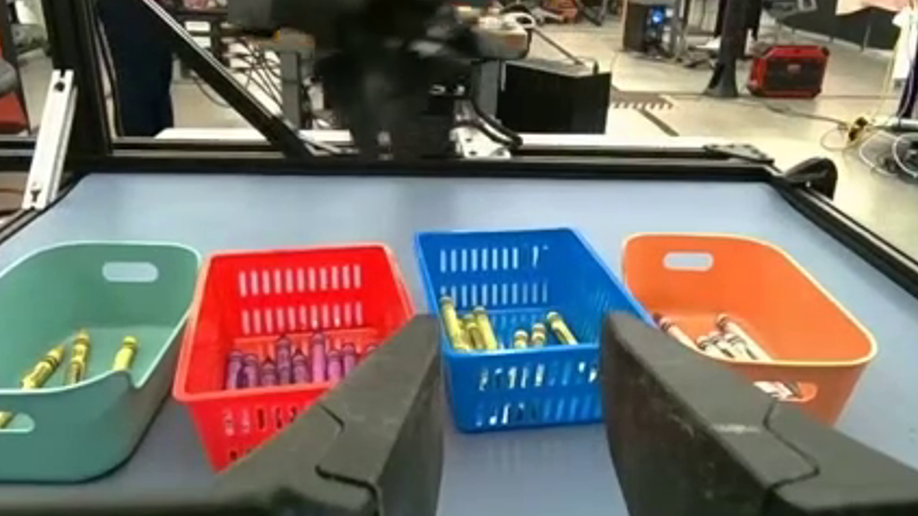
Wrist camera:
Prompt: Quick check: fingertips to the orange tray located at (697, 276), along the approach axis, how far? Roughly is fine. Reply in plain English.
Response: That'd be 0.34 meters.

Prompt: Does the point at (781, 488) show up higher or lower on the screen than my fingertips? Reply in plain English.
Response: In the picture, the point at (781, 488) appears lower than the fingertips.

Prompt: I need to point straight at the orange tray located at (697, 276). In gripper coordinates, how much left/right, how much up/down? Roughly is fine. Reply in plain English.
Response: It's 0.15 meters right and 0.13 meters down in the gripper's frame.

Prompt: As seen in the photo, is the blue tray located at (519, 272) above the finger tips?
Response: Yes.

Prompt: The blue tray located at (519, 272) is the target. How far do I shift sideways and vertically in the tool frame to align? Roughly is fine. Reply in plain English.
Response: In gripper coordinates, pointing the fingers straight at the blue tray located at (519, 272) calls for a shift of 0.03 meters right and 0.13 meters down.

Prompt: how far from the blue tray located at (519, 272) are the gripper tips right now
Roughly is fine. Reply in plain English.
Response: About 0.37 meters.

